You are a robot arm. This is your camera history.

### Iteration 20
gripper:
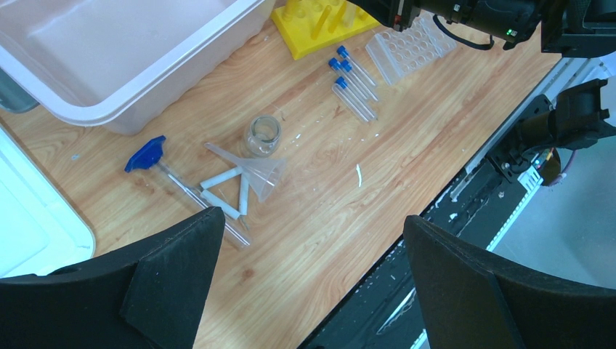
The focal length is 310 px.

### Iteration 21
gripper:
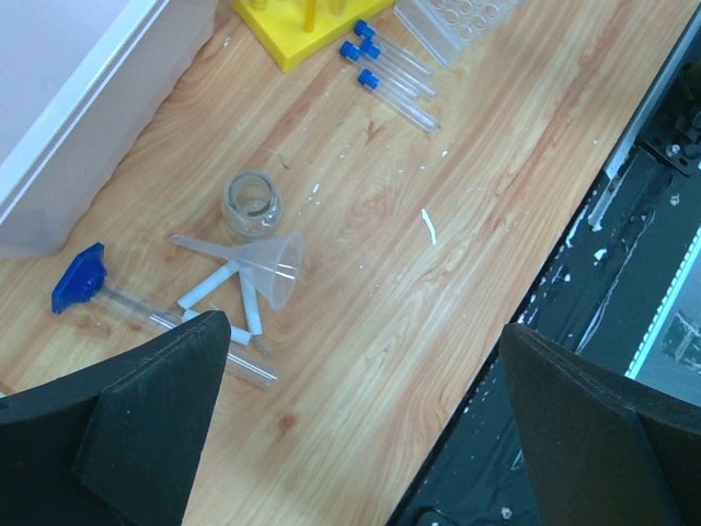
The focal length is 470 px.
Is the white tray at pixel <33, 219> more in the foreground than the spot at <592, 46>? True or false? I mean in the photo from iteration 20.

false

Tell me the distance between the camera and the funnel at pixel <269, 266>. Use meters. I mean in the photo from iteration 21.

Roughly 0.367 m.

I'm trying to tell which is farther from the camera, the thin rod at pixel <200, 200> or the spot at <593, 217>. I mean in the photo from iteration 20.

Looks like the spot at <593, 217>.

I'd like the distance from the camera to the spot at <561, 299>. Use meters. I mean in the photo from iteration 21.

About 0.438 m.

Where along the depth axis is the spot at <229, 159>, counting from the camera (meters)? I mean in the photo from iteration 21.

0.405 m, roughly.

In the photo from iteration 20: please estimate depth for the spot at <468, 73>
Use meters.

0.560 m from the camera.

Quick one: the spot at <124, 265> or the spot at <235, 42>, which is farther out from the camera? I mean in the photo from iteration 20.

It would be the spot at <235, 42>.

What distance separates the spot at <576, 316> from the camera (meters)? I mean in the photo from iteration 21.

Somewhere near 0.437 m.

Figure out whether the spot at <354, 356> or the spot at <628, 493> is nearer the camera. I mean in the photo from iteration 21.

That would be the spot at <628, 493>.

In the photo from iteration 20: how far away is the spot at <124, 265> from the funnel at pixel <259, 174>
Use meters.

0.330 m

